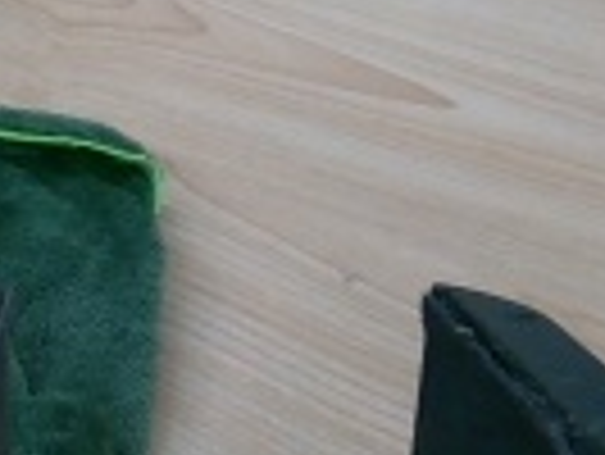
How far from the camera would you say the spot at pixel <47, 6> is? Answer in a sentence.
It's about 29.1 centimeters away.
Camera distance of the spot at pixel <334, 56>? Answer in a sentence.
It's about 27.8 centimeters away.
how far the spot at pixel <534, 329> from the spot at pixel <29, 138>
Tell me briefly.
About 14.0 centimeters, straight-line.
